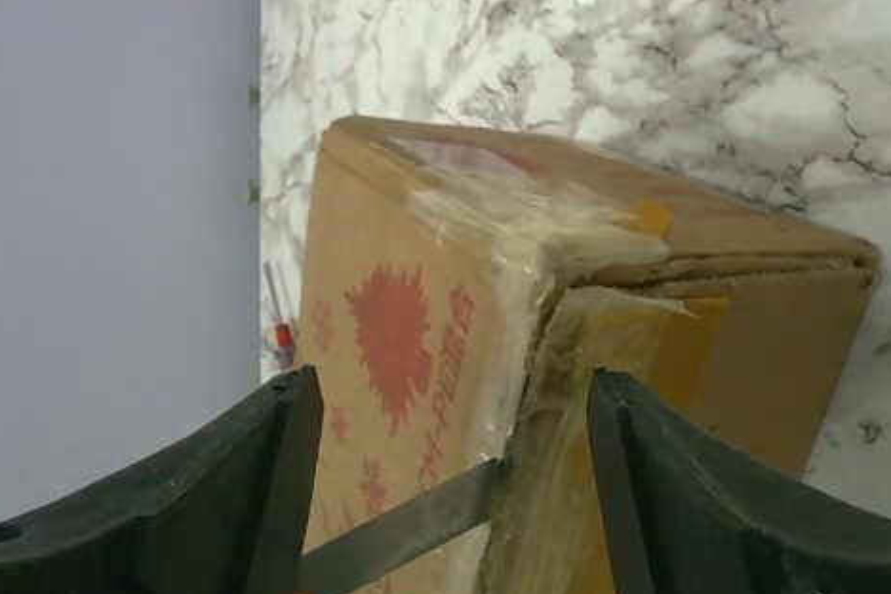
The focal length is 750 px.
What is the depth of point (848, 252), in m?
0.203
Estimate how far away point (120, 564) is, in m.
0.069
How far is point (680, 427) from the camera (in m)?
0.107
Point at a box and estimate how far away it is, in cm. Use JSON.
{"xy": [486, 265], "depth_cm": 16.4}
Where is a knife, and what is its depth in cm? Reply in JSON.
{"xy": [343, 566], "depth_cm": 14.7}
